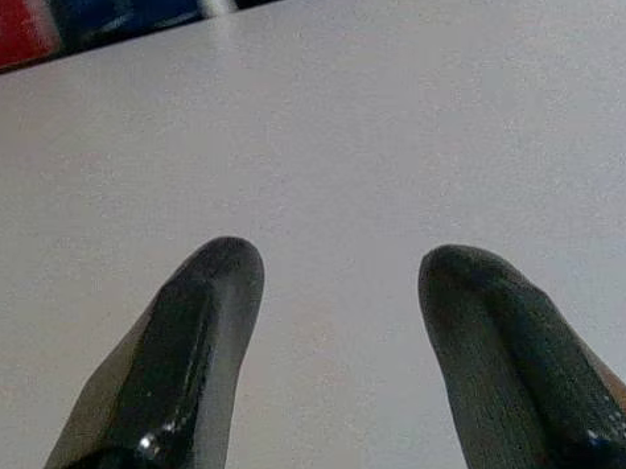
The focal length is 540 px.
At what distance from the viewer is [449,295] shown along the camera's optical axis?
3.53 inches

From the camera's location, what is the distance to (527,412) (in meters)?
0.064

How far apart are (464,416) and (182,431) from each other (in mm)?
47

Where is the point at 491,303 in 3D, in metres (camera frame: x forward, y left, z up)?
(0.076, -0.025, -0.010)

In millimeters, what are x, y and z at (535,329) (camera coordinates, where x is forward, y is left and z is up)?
(70, -28, -12)

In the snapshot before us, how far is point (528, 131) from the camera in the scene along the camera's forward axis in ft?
1.037

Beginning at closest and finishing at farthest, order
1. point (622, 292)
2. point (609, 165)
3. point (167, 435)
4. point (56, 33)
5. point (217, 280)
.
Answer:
1. point (167, 435)
2. point (217, 280)
3. point (622, 292)
4. point (609, 165)
5. point (56, 33)

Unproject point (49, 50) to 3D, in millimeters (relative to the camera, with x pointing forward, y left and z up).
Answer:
(620, 314, 218)

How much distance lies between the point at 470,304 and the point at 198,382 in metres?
0.041

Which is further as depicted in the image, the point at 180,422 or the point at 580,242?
the point at 580,242

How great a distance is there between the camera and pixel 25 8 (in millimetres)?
589

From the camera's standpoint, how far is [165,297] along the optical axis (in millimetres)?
75

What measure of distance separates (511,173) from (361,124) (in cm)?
10.9

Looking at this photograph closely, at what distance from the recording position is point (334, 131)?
356mm

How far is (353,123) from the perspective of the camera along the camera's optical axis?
0.359 meters

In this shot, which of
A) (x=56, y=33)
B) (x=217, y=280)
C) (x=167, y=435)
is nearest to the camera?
(x=167, y=435)

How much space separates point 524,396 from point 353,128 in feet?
0.996

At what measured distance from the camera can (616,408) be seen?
6.2cm

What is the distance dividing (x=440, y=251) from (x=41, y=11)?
66.7cm

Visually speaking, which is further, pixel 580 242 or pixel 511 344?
pixel 580 242

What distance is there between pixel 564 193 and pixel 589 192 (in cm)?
1.1

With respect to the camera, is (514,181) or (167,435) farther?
(514,181)

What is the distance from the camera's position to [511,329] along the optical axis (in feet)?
0.231
